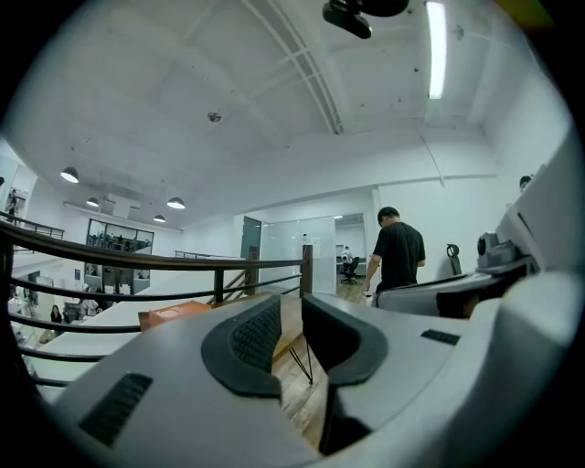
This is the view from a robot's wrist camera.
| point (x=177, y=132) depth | 1.90 m |
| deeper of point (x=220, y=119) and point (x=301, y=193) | Point (x=301, y=193) |
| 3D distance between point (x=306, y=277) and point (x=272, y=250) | 2.57 m |
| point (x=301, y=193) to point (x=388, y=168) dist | 1.43 m |
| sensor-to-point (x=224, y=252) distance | 3.55 m |
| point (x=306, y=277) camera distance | 1.98 m |
